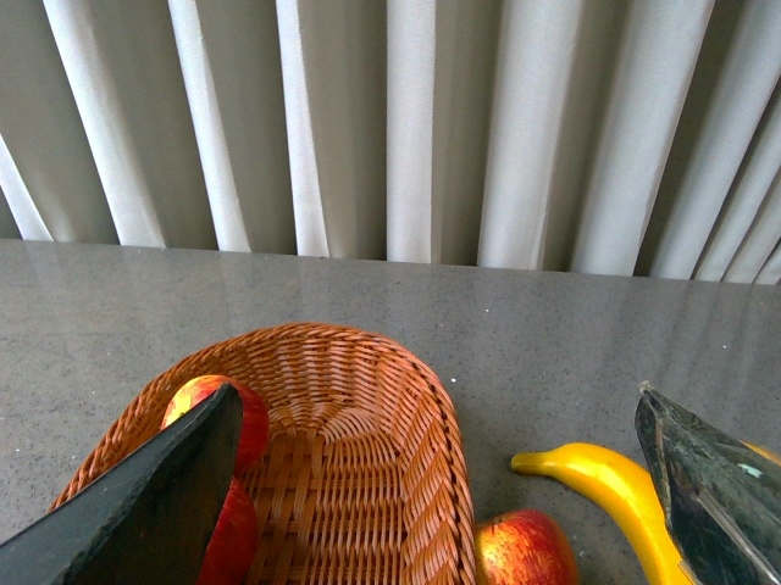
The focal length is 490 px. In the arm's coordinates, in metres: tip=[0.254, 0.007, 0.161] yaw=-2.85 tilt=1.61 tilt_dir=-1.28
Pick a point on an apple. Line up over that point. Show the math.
Apple: at (524, 551)
Spot straight below the gripper: below the image
Gap right in the image ≈ 0.067 m
Gap up in the image ≈ 0.083 m
Image right, in the arm's axes = (cos(yaw), sin(yaw)) = (cos(-2.85), sin(-2.85)) = (-0.958, -0.287)
Image up, in the arm's axes = (-sin(yaw), cos(yaw)) = (0.287, -0.958)
Move = gap right × image right + gap up × image up = 0.067 × (-0.958, -0.287) + 0.083 × (0.287, -0.958) = (-0.040, -0.099) m
New position = tip + move = (0.254, 0.007) + (-0.040, -0.099) = (0.214, -0.092) m
Distance to move = √((-0.040)² + (-0.099)²) = 0.107 m
Lined up already (within 0.02 m)? 0.107 ≥ 0.02, so no
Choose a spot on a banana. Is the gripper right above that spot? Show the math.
Banana: at (615, 499)
Spot straight below the gripper: below the image
Gap right in the image ≈ 0.155 m
Gap up in the image ≈ 0.153 m
Image right, in the arm's axes = (cos(yaw), sin(yaw)) = (cos(-2.85), sin(-2.85)) = (-0.958, -0.287)
Image up, in the arm's axes = (-sin(yaw), cos(yaw)) = (0.287, -0.958)
Move = gap right × image right + gap up × image up = 0.155 × (-0.958, -0.287) + 0.153 × (0.287, -0.958) = (-0.105, -0.191) m
New position = tip + move = (0.254, 0.007) + (-0.105, -0.191) = (0.149, -0.184) m
Distance to move = √((-0.105)² + (-0.191)²) = 0.218 m
Lined up (within 0.02 m)? 0.218 ≥ 0.02, so no
